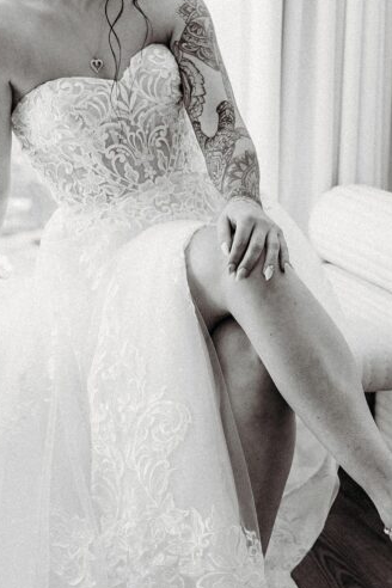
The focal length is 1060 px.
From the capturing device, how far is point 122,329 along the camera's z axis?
5.31 ft

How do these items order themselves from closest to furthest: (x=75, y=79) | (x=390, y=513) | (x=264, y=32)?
(x=390, y=513) → (x=75, y=79) → (x=264, y=32)

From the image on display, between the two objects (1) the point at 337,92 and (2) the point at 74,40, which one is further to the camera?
(1) the point at 337,92

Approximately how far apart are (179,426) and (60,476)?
191 mm

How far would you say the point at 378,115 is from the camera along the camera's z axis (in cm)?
269

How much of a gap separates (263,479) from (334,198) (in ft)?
3.63

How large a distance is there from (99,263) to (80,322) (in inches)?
5.4

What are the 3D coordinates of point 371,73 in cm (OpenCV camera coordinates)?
(44, -56, 265)

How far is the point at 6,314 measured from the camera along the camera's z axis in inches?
69.9

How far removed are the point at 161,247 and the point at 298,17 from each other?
113cm

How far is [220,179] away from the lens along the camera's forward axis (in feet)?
6.21

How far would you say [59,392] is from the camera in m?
1.60

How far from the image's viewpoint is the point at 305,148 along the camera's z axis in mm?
2723

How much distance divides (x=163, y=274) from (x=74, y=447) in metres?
0.29

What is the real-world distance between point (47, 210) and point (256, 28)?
2.37 feet

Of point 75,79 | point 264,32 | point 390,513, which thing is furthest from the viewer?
point 264,32

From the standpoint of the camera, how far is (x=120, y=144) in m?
1.86

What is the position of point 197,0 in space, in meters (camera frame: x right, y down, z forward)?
(0.00, -0.57, 2.02)

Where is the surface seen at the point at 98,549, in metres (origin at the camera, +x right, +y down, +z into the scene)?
(-0.14, 0.35, 1.51)

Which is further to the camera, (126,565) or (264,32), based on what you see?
(264,32)

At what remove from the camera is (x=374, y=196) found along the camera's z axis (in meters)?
2.52

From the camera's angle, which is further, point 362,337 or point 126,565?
point 362,337

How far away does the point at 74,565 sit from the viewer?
4.88 feet
